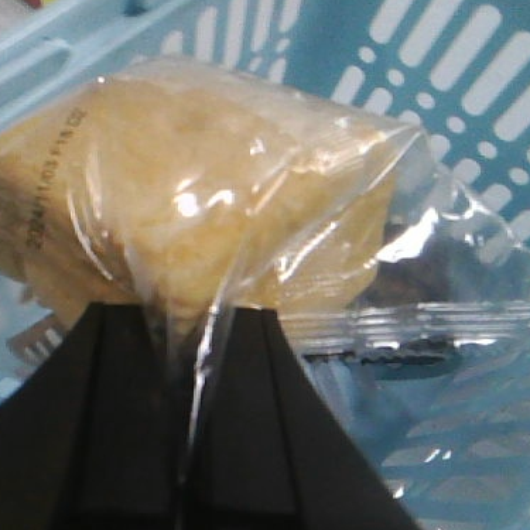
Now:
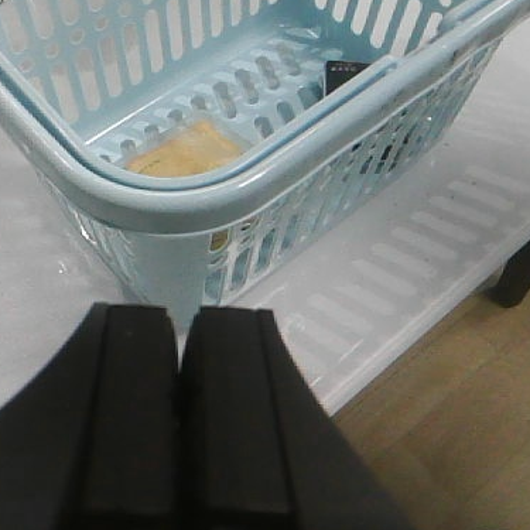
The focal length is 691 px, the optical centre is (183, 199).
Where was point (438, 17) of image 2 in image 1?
[502, 187]
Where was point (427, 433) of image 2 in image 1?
hidden
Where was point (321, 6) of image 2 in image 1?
hidden
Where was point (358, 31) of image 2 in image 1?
hidden
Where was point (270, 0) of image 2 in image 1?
hidden
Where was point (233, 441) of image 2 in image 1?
on the gripper
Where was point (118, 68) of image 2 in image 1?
hidden
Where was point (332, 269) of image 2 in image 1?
out of view
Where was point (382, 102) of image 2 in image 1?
out of view
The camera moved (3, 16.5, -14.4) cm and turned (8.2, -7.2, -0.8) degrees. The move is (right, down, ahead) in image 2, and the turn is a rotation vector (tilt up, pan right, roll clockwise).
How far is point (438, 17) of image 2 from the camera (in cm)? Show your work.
Match in image 1: (502, 187)
Lens distortion: small
With the camera's turn undone = (502, 187) rotated by (-8.2, 7.2, 0.8) degrees = (617, 295)
Disparity in y = 295 − 17 = 278 px
Pixels from centre = 295 − 199 = 96 px
Depth = (focal length × move down − pixels from centre × move ahead) ÷ disparity = (691 × 16.5 − 96 × (-14.4)) ÷ 278 = (11401.5 − (-1382.4)) ÷ 278 = 12783.9 ÷ 278 = 46.0 cm
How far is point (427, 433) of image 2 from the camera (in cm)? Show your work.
Match in image 1: hidden, so can't triangulate
Depth ≈ 116.8 cm
